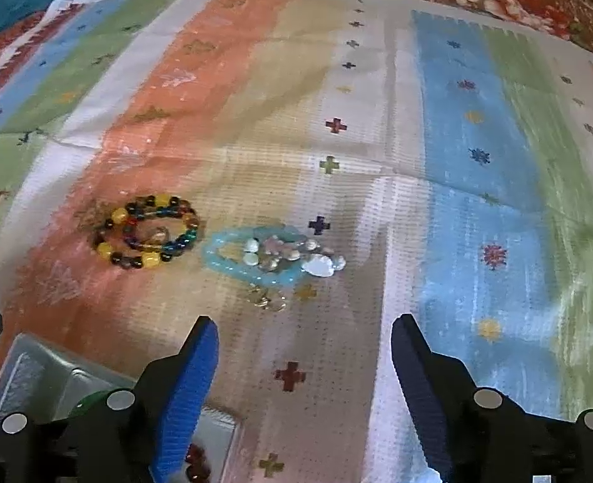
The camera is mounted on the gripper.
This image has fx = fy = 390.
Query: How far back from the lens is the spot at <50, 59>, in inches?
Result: 17.8 inches
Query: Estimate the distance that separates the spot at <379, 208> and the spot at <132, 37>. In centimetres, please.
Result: 43.0 centimetres
